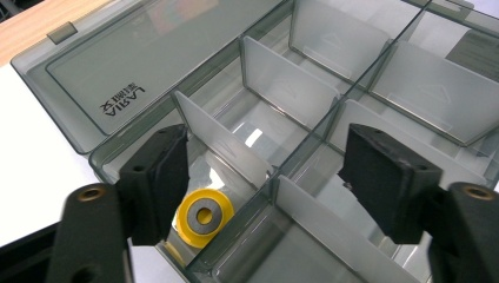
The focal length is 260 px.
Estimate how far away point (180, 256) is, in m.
0.126
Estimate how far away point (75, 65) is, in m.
0.194
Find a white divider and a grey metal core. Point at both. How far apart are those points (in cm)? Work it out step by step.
White divider: pixel (208, 130), depth ≈ 12.7 cm
Grey metal core: pixel (206, 203), depth ≈ 12.8 cm
Gap across the image ≈ 3.7 cm
Depth gap = 12.8 − 12.7 = 0.1 cm
Straight-line distance = √(gap across the image² + depth gap²) = √(3.7² + 0.1²) = 3.7 cm
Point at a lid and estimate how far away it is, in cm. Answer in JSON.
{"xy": [111, 60], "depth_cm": 19.4}
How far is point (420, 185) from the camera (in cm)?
6.5
